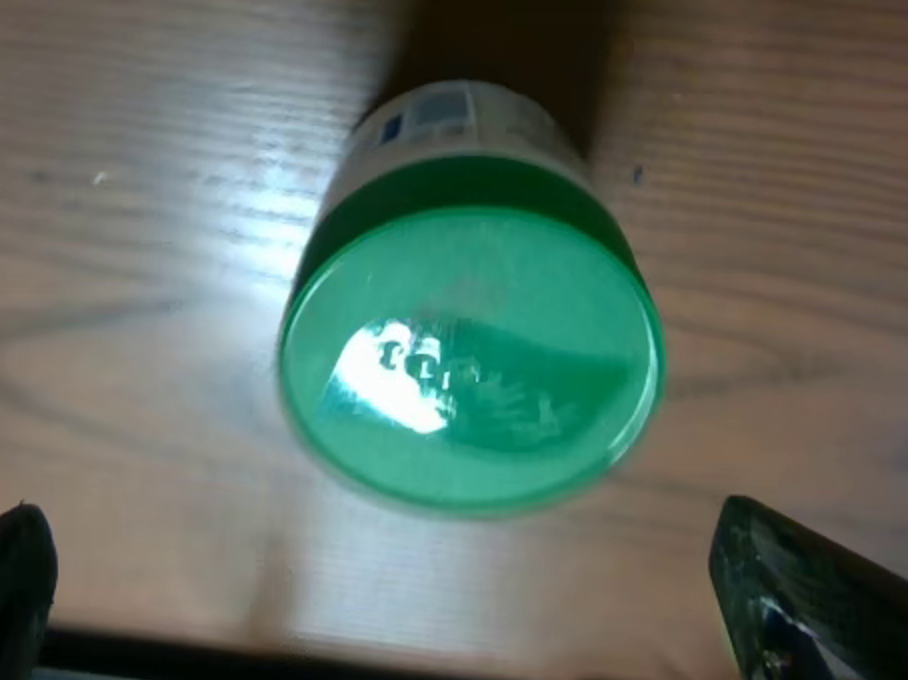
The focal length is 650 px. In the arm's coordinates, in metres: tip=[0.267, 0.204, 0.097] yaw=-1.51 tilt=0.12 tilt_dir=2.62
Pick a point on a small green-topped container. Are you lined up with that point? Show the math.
Small green-topped container: pixel (473, 357)
Where the gripper would land: (381, 444)
Offset right in the image ≈ 0.014 m
Offset up in the image ≈ 0.019 m
Image right, in the arm's axes = (cos(yaw), sin(yaw)) = (cos(-1.51), sin(-1.51)) = (0.061, -0.998)
Image up, in the arm's axes = (-sin(yaw), cos(yaw)) = (0.998, 0.061)
Move = offset right · image right + offset up · image up = 0.014 · (0.061, -0.998) + 0.019 · (0.998, 0.061) = (0.020, -0.013) m
Goal = tip + move = (0.267, 0.204) + (0.020, -0.013) = (0.287, 0.191) m
Length of the move = √(0.020² + (-0.013)²) = 0.024 m
Lined up (within 0.02 m)? 0.024 ≥ 0.02, so no
